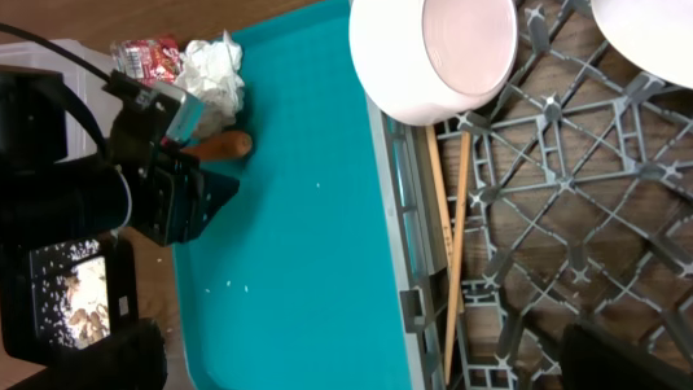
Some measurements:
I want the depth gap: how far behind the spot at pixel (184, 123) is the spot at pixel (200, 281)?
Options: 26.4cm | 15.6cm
15.6cm

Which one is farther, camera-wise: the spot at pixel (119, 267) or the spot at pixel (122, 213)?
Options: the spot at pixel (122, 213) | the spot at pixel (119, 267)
the spot at pixel (119, 267)

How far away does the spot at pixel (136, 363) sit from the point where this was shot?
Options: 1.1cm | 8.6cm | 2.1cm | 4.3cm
8.6cm

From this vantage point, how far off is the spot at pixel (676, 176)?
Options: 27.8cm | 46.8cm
27.8cm

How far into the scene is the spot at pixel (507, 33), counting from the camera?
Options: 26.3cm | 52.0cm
26.3cm

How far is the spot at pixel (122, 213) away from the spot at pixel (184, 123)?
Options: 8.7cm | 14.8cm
8.7cm

